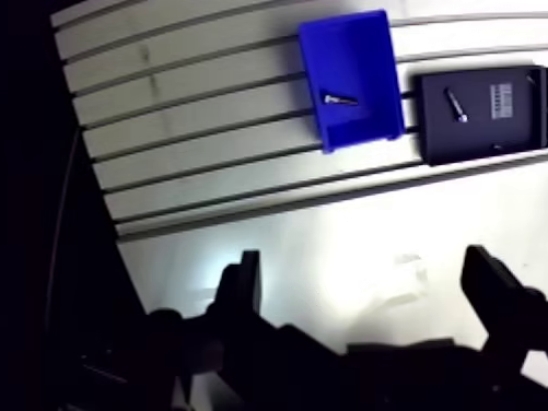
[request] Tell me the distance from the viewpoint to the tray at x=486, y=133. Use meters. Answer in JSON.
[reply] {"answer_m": 0.551}
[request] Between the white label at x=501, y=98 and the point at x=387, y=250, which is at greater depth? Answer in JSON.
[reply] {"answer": "point at x=387, y=250"}
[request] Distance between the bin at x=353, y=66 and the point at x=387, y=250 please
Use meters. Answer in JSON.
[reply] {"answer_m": 0.278}
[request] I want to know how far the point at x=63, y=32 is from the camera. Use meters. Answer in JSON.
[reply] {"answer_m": 0.495}
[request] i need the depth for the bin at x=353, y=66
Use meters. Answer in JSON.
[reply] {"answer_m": 0.522}
